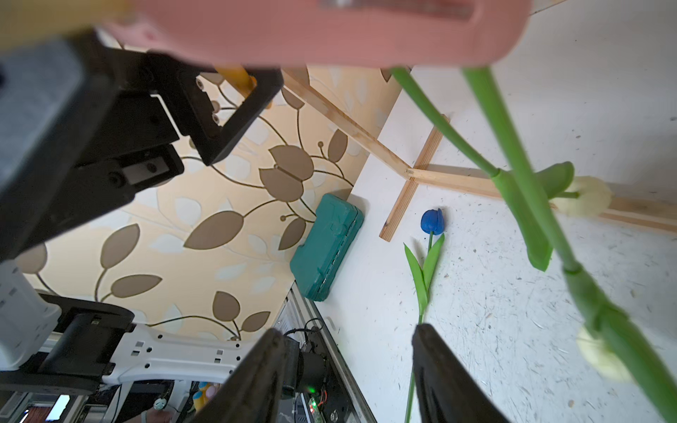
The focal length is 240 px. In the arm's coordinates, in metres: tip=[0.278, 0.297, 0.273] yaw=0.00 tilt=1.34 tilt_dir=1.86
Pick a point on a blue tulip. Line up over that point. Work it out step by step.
Blue tulip: at (433, 256)
Where the gripper would land: (568, 398)
Gap right in the image: about -0.084 m
Gap up in the image: about 0.175 m
Image right, in the arm's axes = (cos(yaw), sin(yaw)) = (cos(0.00), sin(0.00)) = (1.000, 0.000)
Image up, in the arm's axes = (-sin(yaw), cos(yaw)) = (0.000, 1.000)
Move = gap right * image right + gap up * image up = -0.084 * (1.000, 0.000) + 0.175 * (0.000, 1.000) = (-0.084, 0.175) m
Target = tip + move = (0.278, 0.297) + (-0.084, 0.175) = (0.194, 0.472) m
Distance to move = sqrt((-0.084)^2 + 0.175^2) = 0.194 m
Lined up before moving (within 0.02 m)? 0.194 >= 0.02, so no
